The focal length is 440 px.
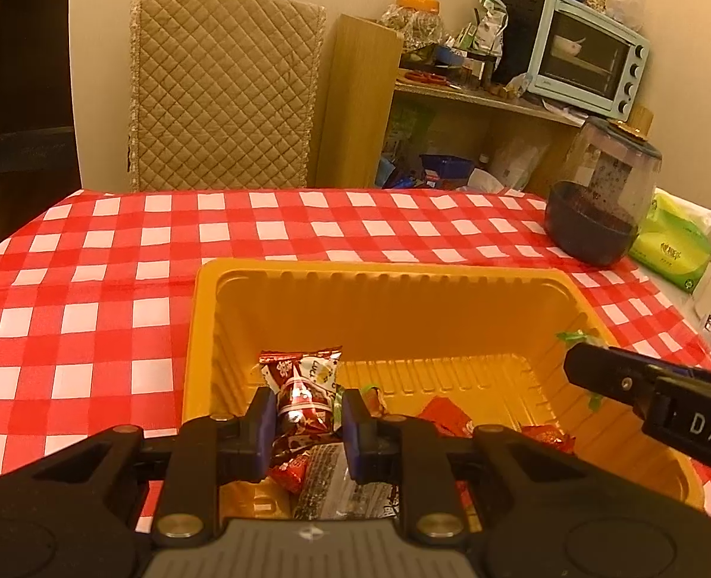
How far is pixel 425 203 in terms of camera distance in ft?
1.700

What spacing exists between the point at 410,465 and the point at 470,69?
1066 mm

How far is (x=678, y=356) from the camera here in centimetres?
37.9

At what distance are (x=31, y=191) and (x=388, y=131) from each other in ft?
5.743

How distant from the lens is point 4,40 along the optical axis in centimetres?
175.5

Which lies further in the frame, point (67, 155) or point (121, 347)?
point (67, 155)

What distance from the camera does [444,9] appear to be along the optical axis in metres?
1.101

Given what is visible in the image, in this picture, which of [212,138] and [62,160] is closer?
[212,138]

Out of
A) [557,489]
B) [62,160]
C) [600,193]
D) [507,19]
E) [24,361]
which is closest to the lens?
[557,489]

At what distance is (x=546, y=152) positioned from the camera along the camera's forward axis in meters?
1.173

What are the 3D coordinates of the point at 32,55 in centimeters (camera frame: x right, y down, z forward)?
(-193.0, -145.2, 189.3)

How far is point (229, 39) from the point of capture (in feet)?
2.724

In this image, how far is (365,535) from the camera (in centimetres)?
5.9

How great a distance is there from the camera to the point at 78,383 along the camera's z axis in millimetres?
238

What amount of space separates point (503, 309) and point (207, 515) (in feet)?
0.951

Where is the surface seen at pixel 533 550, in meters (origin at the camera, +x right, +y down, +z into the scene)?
(0.027, 0.037, 0.052)

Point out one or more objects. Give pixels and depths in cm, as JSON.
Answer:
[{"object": "red snack packet", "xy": [301, 390], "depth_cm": 15.5}, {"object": "red-and-white checked tablecloth", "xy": [25, 331], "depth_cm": 25.5}, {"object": "quilted beige chair", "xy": [224, 93], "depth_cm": 89.2}, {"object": "yellow tray", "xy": [382, 277], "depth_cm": 28.2}]

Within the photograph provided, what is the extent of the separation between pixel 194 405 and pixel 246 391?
0.087 metres
